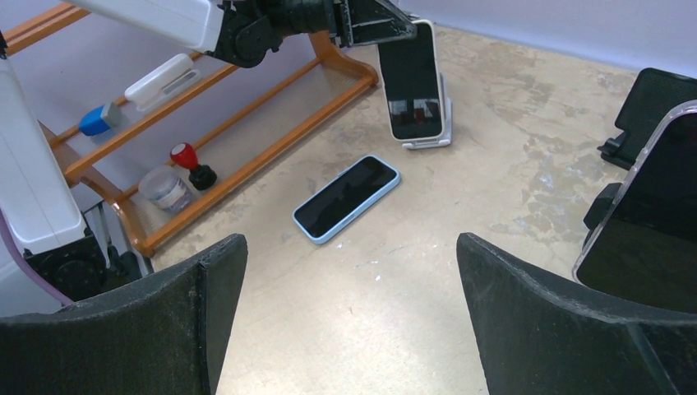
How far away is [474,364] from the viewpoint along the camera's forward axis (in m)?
0.326

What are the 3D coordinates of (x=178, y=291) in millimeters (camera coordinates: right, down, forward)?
(-46, 23, 92)

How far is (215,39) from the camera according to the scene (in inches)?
15.60

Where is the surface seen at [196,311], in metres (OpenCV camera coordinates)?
(-0.046, 0.031, 0.102)

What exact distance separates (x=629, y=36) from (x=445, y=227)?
406 millimetres

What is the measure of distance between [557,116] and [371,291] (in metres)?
0.353

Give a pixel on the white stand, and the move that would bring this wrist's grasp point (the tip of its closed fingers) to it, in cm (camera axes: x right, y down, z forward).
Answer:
(447, 122), offset (13.4, -13.1, 36.1)

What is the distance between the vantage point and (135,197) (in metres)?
0.624

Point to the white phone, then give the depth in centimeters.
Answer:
(414, 82), 46.3 centimeters

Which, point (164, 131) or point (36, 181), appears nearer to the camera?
point (36, 181)

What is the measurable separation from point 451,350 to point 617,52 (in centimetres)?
52.0

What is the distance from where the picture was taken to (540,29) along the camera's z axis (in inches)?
24.04

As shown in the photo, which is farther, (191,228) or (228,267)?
(191,228)

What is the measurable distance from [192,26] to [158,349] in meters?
0.390

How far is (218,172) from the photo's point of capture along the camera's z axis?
618 millimetres

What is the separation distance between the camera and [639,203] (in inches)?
8.17

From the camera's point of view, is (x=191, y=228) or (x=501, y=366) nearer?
(x=501, y=366)

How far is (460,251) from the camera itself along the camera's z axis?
14.5cm

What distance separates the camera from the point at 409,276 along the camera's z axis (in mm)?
402
